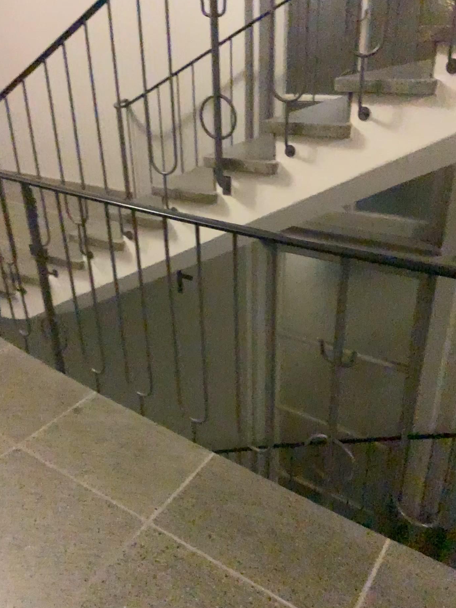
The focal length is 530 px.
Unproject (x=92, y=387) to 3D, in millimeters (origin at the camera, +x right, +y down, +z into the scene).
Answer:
(-605, 375, 2393)

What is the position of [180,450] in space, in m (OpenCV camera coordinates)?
(-0.18, 0.55, 2.04)

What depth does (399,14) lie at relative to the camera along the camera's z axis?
3223 millimetres

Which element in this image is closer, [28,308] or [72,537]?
[72,537]

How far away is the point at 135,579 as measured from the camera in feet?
5.12

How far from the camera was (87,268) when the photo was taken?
2.37m

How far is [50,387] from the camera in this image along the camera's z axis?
2403 mm

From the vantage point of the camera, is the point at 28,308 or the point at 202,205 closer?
the point at 202,205

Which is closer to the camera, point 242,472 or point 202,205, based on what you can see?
point 242,472

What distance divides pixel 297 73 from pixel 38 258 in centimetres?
223

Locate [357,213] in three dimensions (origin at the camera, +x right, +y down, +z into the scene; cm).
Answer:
(102, -71, 418)

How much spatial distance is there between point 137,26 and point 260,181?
1075 millimetres

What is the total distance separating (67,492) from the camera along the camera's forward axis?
1.85m

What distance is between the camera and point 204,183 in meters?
2.65

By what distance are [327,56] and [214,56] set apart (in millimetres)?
1118

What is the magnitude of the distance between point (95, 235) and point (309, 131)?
1290mm

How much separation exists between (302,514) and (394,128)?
1386 millimetres

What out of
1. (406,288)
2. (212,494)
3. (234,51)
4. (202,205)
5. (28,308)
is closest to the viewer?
(212,494)

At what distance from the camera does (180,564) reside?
63.1 inches

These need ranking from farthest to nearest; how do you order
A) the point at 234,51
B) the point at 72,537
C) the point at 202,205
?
the point at 234,51 → the point at 202,205 → the point at 72,537

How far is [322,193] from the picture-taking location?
7.25 ft

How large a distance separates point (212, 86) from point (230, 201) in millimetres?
523

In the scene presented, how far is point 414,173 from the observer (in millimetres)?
2150
